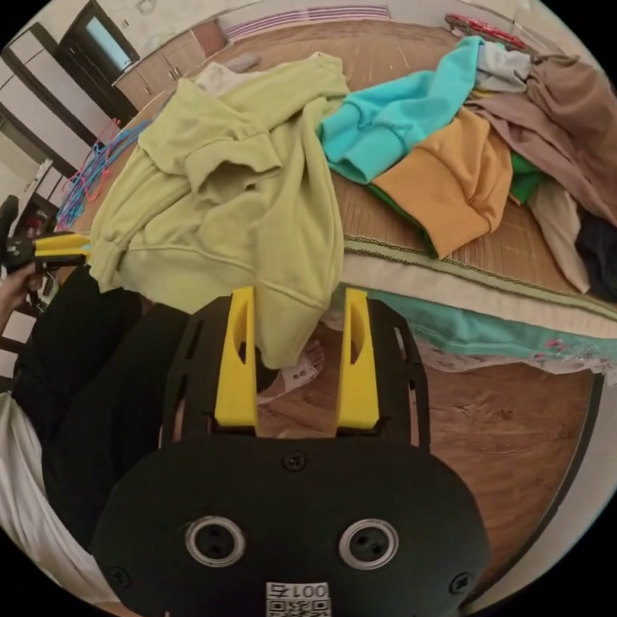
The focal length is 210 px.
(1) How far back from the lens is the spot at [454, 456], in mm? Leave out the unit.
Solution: 593
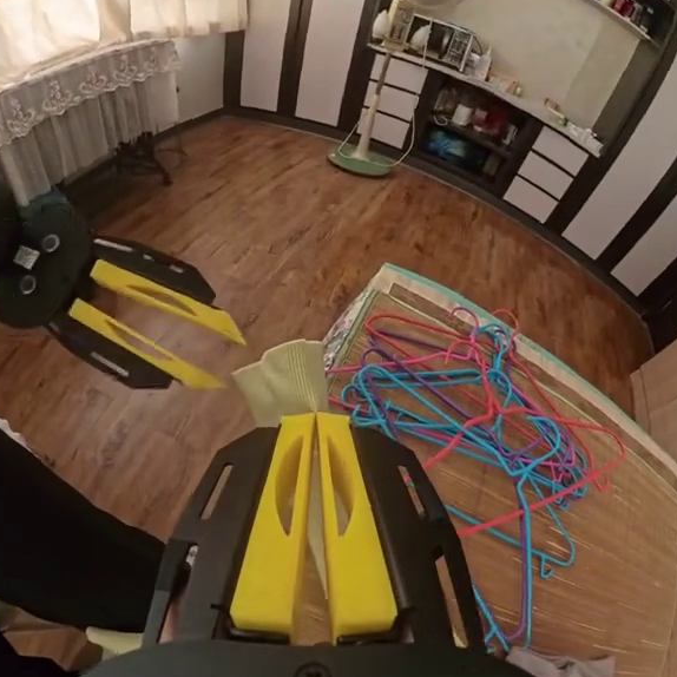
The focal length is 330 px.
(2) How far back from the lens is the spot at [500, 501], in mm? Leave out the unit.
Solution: 457
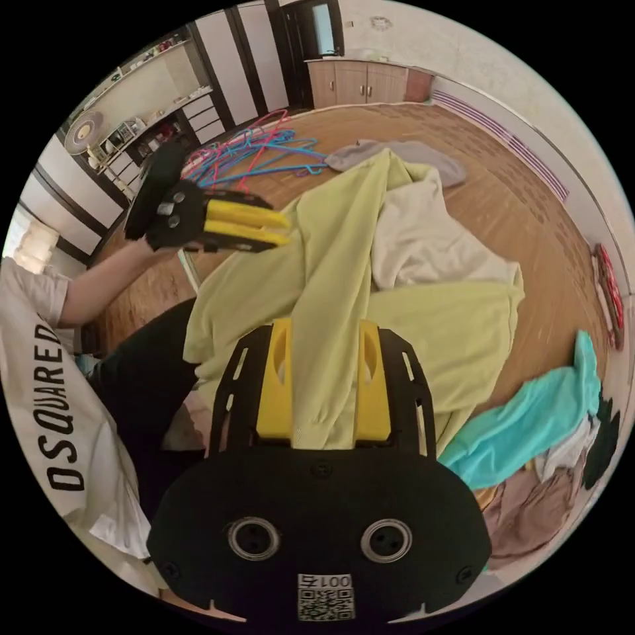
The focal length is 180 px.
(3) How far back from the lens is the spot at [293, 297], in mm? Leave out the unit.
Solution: 288
